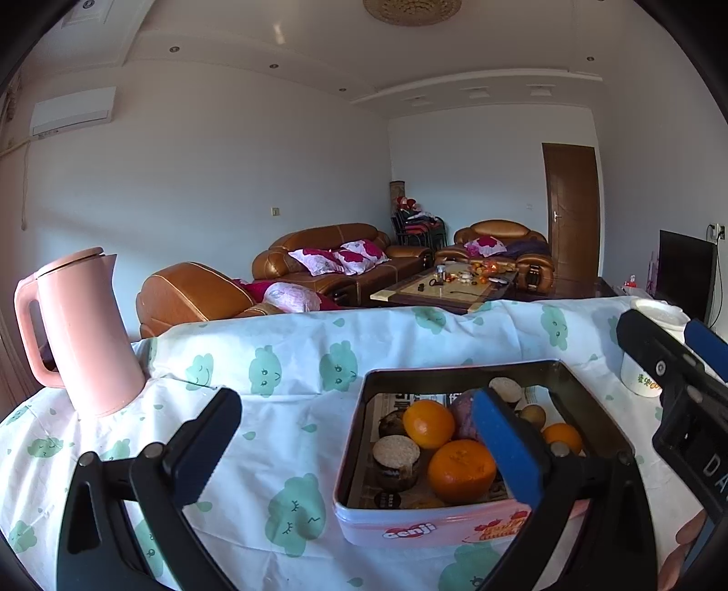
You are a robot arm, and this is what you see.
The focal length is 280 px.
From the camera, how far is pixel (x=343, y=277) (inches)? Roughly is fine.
About 92 inches.

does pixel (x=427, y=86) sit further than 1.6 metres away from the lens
Yes.

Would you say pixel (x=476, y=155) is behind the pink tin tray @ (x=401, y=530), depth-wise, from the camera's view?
Yes.

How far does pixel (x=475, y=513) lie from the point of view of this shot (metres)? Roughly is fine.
Depth: 0.11 metres.

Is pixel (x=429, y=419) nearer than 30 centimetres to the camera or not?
Yes.

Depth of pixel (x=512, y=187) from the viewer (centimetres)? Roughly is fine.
I'd say 343 centimetres.

